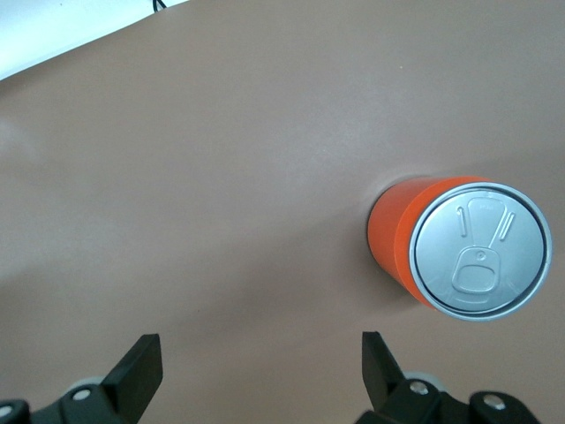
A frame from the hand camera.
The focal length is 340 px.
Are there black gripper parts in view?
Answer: Yes, black gripper parts are visible along the bottom edge.
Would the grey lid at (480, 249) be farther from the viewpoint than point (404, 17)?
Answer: No.
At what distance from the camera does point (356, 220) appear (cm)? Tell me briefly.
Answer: Approximately 60.4 centimeters.
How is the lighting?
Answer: Soft, with gentle shadows.
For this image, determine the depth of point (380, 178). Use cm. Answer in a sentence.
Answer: That's 59.5 centimeters.
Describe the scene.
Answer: An orange can with a silver top sits on a plain greyish-beige surface, seen from above. Two black gripper fingers reach in from the bottom edge. A pale area with a bit of dark cable shows in the top left corner.
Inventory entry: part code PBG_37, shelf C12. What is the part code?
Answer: The part code is PBG_37.
